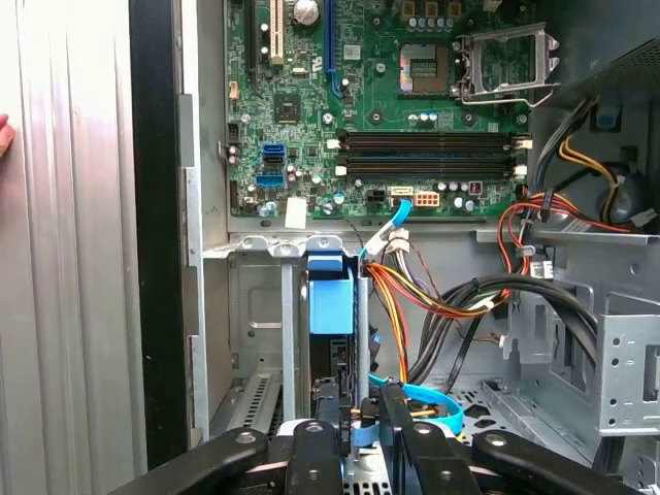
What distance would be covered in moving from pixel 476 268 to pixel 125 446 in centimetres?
35.3

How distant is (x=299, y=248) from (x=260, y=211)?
5.64 inches

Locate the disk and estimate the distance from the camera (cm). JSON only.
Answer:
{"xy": [332, 304], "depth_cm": 20.0}

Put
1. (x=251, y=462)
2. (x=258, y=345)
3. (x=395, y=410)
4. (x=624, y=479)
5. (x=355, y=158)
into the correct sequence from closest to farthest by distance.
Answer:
(x=251, y=462) < (x=395, y=410) < (x=624, y=479) < (x=355, y=158) < (x=258, y=345)

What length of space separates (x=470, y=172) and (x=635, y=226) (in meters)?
0.144

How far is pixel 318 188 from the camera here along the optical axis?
0.336 m

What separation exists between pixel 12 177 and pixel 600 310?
1.516 feet

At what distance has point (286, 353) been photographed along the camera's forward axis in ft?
0.677

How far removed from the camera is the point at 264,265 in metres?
0.356

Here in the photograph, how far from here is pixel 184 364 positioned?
0.184 metres

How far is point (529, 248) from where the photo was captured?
311 millimetres

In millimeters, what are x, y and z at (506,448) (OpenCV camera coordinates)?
(44, 49, 101)

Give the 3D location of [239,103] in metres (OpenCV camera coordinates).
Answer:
(-0.074, -0.122, 0.332)

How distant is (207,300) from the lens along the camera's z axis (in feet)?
0.939

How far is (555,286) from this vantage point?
0.870 ft

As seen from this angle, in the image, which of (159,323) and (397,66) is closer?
(159,323)

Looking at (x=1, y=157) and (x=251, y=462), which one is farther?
(x=1, y=157)

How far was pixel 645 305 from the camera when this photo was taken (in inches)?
8.42
